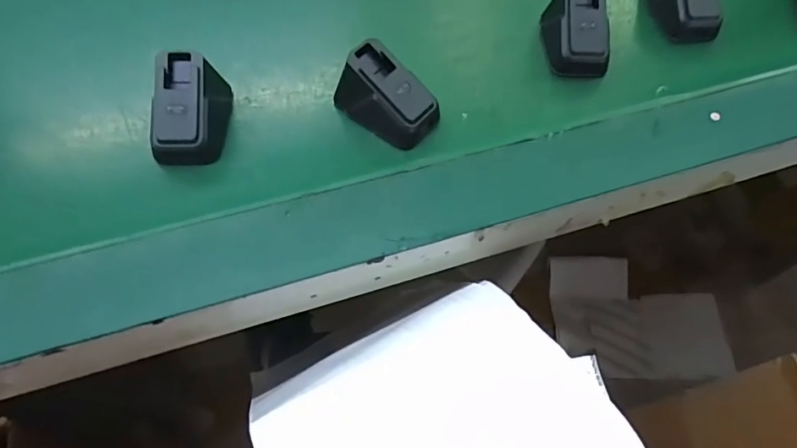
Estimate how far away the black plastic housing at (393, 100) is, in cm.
33.0
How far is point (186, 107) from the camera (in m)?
0.301
